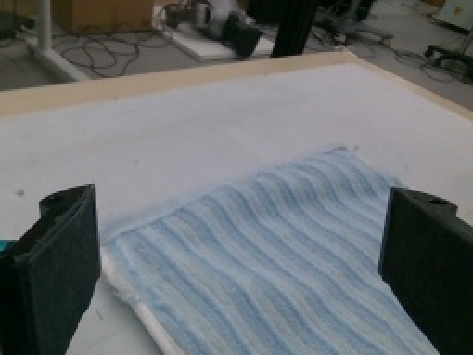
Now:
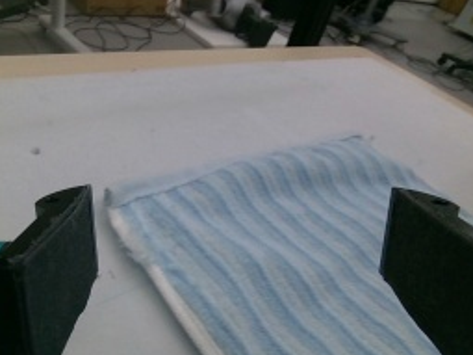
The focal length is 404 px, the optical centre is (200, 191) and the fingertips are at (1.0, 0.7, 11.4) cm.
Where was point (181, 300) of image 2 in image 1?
[169, 338]
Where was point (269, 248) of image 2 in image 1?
[256, 274]
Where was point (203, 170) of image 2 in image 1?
[187, 198]
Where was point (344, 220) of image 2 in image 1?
[330, 237]
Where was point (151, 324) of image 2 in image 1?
out of view
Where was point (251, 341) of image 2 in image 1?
out of view
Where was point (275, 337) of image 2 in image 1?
out of view
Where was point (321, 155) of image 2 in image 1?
[305, 171]
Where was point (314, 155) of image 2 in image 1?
[298, 172]
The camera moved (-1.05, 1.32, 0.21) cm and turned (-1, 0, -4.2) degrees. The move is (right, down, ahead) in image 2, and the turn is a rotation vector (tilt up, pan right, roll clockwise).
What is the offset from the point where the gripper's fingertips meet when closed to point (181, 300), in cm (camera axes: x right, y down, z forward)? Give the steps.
Same point in image 1: (169, 338)
Lens distortion: small
With the camera's turn undone = (169, 338) rotated by (1, 0, 4.2) degrees = (159, 327)
Shift in y = 327 - 300 = 27 px
Pixels from centre = 327 - 191 = 136 px
Depth = (focal length * move down - pixels from centre * move ahead) / shift = (404 * 1.32 - 136 * 0.21) / 27 = (533.28 - 28.56) / 27 = 504.72 / 27 = 18.7 cm
Right of the camera = (x - centre x) * depth / focal length = (181 - 200) * 18.7 / 404 = -0.9 cm
Down from the camera = (y - centre y) * depth / focal length = (300 - 191) * 18.7 / 404 = 5.0 cm
From the fingertips = (right, down, depth) - fingertips = (-0.9, 5.0, 18.7) - (1.0, 0.7, 11.4) = (-1.9, 4.3, 7.3) cm
If I closed now, would that point be between the fingertips? no
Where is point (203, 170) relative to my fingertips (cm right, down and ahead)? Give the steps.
Same point in image 1: (187, 198)
Lens distortion: small
With the camera's turn undone = (187, 198) rotated by (1, 0, 4.2) degrees = (187, 190)
Shift in y = 190 - 170 = 20 px
Pixels from centre = 190 - 191 = -1 px
Depth = (focal length * move down - pixels from centre * move ahead) / shift = (404 * 1.32 - (-1) * 0.21) / 20 = (533.28 - (-0.21)) / 20 = 533.49 / 20 = 26.7 cm
Right of the camera = (x - centre x) * depth / focal length = (203 - 200) * 26.7 / 404 = 0.2 cm
Down from the camera = (y - centre y) * depth / focal length = (170 - 191) * 26.7 / 404 = -1.4 cm
From the fingertips = (right, down, depth) - fingertips = (0.2, -1.4, 26.7) - (1.0, 0.7, 11.4) = (-0.8, -2.1, 15.3) cm
If I closed now, would that point be between the fingertips? no
